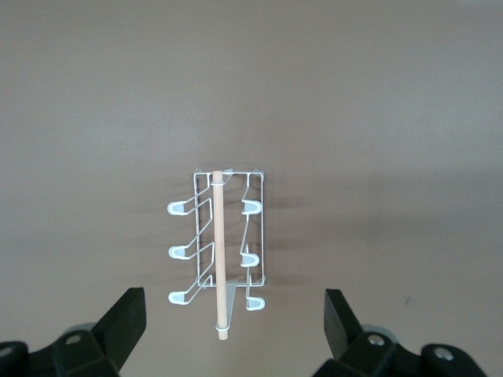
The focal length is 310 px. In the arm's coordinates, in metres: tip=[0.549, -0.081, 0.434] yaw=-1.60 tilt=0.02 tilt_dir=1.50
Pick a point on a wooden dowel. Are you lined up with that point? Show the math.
Wooden dowel: at (217, 174)
Where the gripper would land: (252, 204)
Error right in the picture ~ -0.043 m
Error up in the picture ~ 0.064 m
Picture right, in the arm's axes = (cos(yaw), sin(yaw)) = (cos(-1.60), sin(-1.60)) = (-0.029, -1.000)
Picture up, in the arm's axes = (-sin(yaw), cos(yaw)) = (1.000, -0.029)
Move = error right * picture right + error up * picture up = -0.043 * (-0.029, -1.000) + 0.064 * (1.000, -0.029) = (0.065, 0.041) m
New position = tip + move = (0.549, -0.081) + (0.065, 0.041) = (0.614, -0.040) m
Length of the move = sqrt(0.065**2 + 0.041**2) = 0.077 m
Lined up (within 0.02 m)? 0.077 >= 0.02, so no
